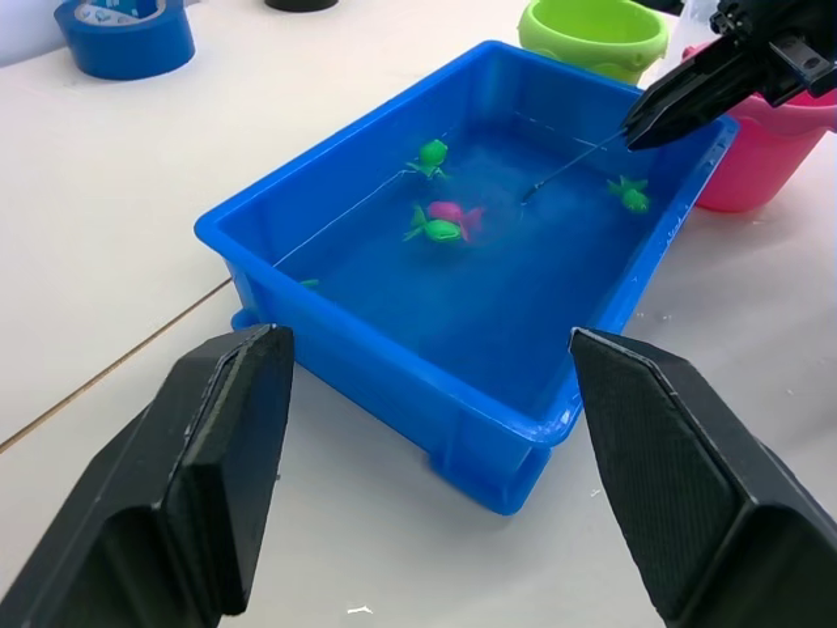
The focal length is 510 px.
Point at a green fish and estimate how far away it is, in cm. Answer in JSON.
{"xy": [437, 229], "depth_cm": 30.9}
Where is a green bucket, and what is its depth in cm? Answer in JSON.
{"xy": [594, 46], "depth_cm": 33.0}
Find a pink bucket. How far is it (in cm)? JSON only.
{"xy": [777, 138], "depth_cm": 28.2}
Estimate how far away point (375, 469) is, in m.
0.22
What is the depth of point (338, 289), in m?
0.28
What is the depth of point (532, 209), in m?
0.34
